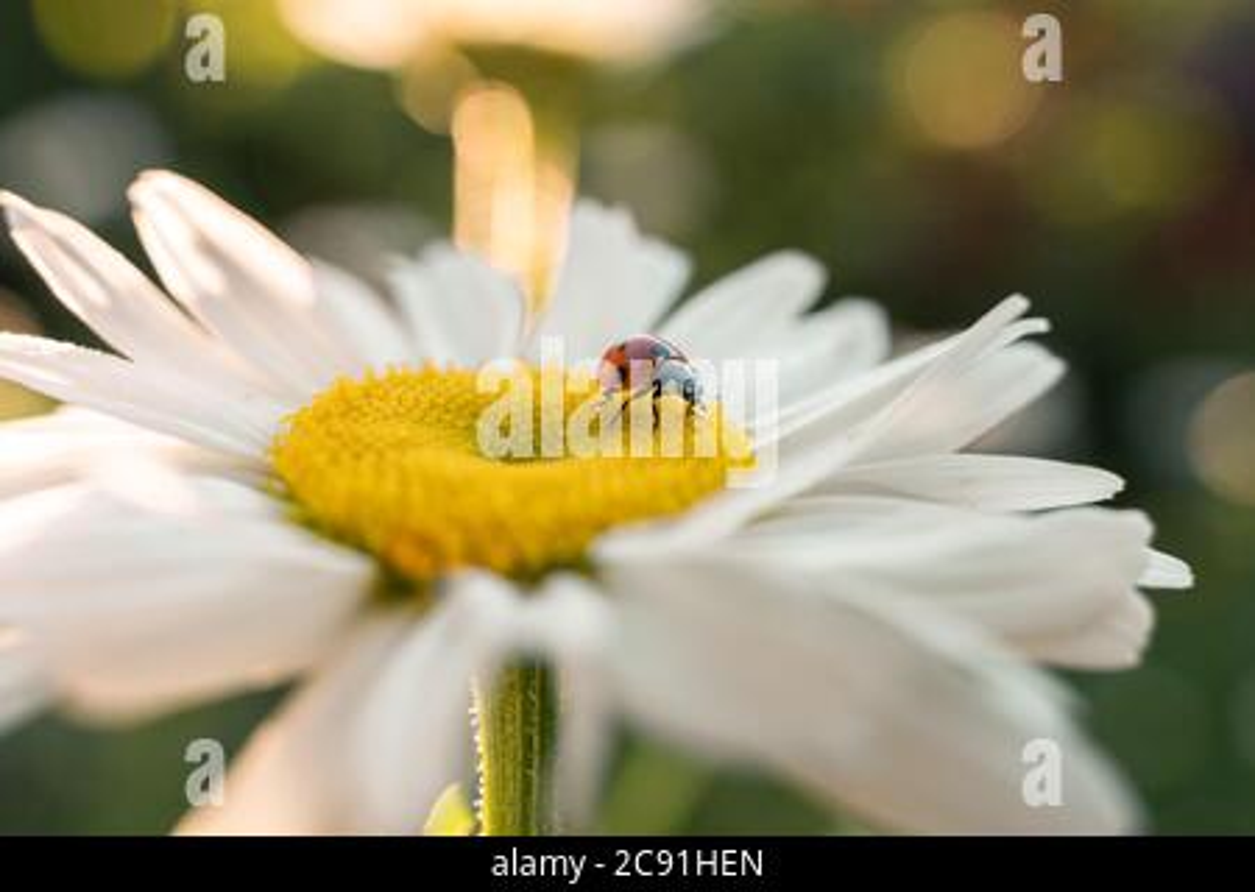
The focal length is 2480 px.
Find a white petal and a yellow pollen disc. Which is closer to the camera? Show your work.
White petal: at (852, 698), depth ≈ 11.7 cm
Yellow pollen disc: at (475, 497), depth ≈ 13.9 cm
Compare the depths: 11.7 < 13.9
Closer: white petal
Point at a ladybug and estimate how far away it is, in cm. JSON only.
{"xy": [648, 372], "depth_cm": 16.0}
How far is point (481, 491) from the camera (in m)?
0.140
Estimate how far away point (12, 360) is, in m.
0.156
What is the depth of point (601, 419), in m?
0.160
